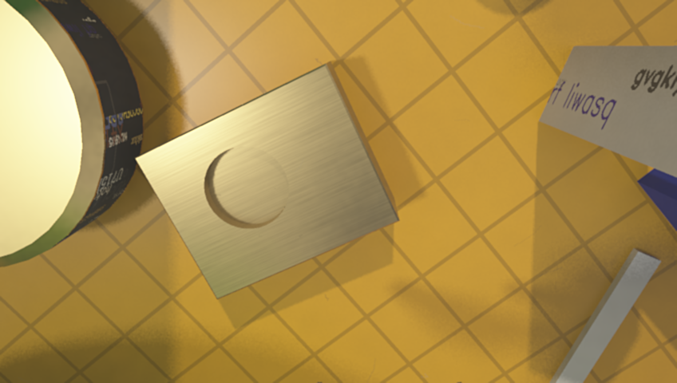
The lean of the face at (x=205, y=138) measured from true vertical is 90 deg.
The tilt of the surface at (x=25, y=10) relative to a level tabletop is 45 deg.
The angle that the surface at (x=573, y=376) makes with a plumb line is 90 deg.
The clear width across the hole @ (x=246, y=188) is 2.4 cm.
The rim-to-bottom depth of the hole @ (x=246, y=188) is 0.4 cm.
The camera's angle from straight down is 16 deg.
